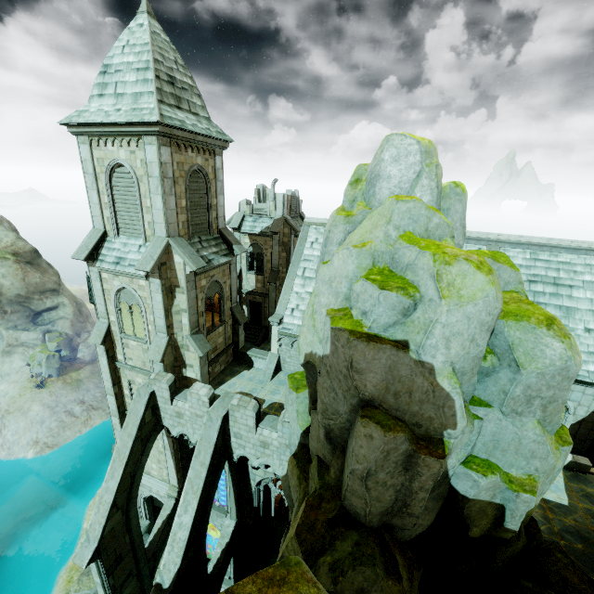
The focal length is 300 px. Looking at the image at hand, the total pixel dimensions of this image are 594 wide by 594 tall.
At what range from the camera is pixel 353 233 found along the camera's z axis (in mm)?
9867

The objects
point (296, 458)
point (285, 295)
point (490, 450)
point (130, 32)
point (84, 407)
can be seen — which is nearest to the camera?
point (490, 450)

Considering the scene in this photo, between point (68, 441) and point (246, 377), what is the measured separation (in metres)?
47.7

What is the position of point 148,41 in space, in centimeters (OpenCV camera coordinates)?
(-662, -1137, 1320)

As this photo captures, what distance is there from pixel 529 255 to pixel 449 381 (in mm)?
15539

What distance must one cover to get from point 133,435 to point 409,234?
1531 cm

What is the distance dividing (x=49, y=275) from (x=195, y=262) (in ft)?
206

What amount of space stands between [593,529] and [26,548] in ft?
176

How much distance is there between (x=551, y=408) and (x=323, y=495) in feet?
21.2

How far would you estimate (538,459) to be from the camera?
7746 mm

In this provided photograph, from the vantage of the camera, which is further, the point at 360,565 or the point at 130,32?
the point at 130,32

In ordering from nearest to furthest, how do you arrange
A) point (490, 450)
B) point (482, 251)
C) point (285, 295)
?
point (490, 450) < point (482, 251) < point (285, 295)

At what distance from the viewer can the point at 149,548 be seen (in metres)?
17.7

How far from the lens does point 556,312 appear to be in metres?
16.1

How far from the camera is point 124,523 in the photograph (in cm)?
1490

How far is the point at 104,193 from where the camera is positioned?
49.0ft

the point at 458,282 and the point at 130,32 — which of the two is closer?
the point at 458,282

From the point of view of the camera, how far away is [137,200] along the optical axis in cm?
1430

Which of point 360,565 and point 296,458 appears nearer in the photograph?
point 360,565

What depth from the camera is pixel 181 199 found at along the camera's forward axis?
1479cm

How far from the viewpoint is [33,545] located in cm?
3525

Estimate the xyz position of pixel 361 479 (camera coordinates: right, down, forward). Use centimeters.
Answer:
(148, 420, 683)

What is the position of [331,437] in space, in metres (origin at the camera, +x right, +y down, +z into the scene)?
(1.05, 4.26, 9.00)
